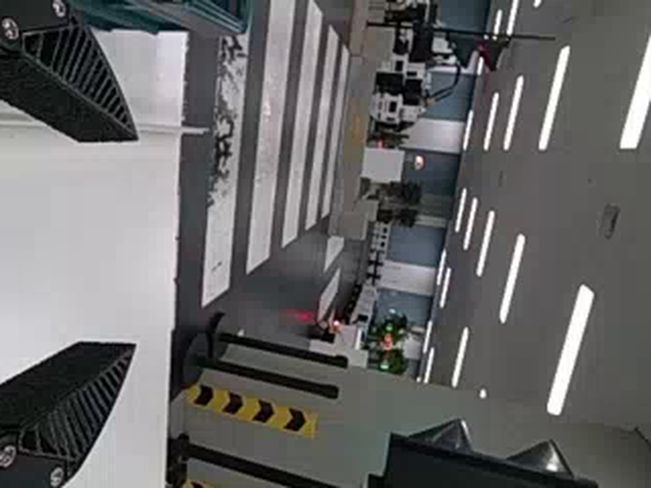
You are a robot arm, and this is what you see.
### What depth would a depth sensor at the camera report for pixel (312, 76)?
~14.0 ft

### Tell me the distance from the viewpoint to pixel (560, 204).
~16.2 ft

### For my depth test, please say which of pixel (562, 155) and pixel (466, 295) is the farther object.
pixel (466, 295)

### Compute the depth of pixel (493, 413) in camera coordinates.
~9.4 ft

### Tell me how far it is between pixel (481, 210) and pixel (560, 204).
~15.5 ft

### Which one is more distant from the lens: pixel (318, 125) or pixel (481, 210)?
pixel (481, 210)

### Estimate the true distance between pixel (318, 125) and pixel (562, 155).
~9.0 ft

